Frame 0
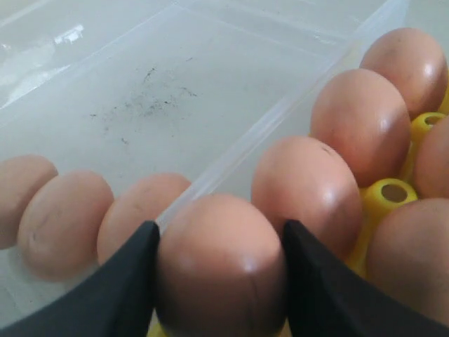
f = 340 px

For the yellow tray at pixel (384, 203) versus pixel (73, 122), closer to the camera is the yellow tray at pixel (384, 203).
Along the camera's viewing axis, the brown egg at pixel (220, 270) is 8.5 centimeters out.
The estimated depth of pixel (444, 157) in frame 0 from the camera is 13.3 centimeters.
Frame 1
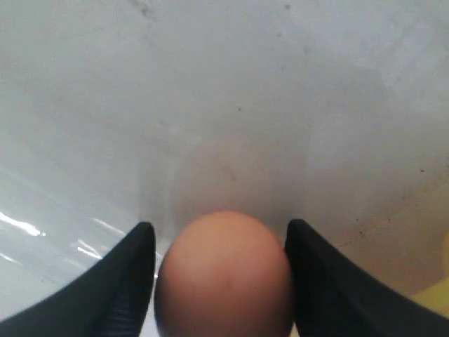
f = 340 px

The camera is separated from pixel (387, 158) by 10.1 centimeters.
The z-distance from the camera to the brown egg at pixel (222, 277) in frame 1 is 9.4 centimeters.
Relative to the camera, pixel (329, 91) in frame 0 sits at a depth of 16.5 centimeters.
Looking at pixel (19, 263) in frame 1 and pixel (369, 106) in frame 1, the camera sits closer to pixel (369, 106) in frame 1.
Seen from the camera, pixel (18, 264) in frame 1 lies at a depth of 12.9 centimeters.
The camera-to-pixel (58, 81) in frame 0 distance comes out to 32.5 centimeters.
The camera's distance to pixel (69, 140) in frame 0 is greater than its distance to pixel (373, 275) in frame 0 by 14.7 centimeters.
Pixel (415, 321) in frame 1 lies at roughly 6.5 centimeters from the camera.
